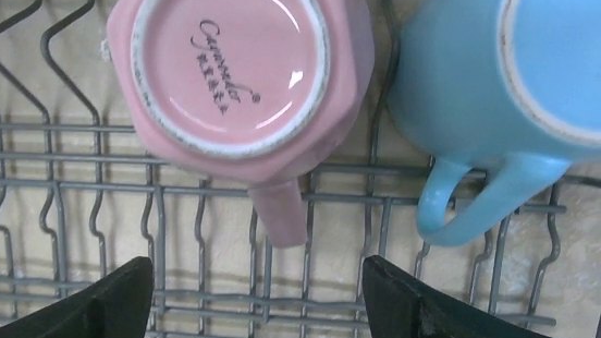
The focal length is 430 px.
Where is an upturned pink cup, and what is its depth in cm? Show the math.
Pixel: (231, 57)
Endpoints: (107, 19), (354, 121)
Size in the image = √((354 − 107)² + (121 − 19)²) = 267 px
Physical size ≈ 6.7 cm
Distance from the camera = focal length × physical size / size in the image = 430 × 6.7 / 267 = 10.8 cm
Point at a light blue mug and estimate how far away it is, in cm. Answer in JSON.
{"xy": [492, 62], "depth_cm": 10.6}
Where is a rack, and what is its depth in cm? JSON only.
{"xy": [209, 324], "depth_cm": 24.9}
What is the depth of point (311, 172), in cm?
22.1
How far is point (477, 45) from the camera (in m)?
0.11
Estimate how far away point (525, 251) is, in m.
0.22
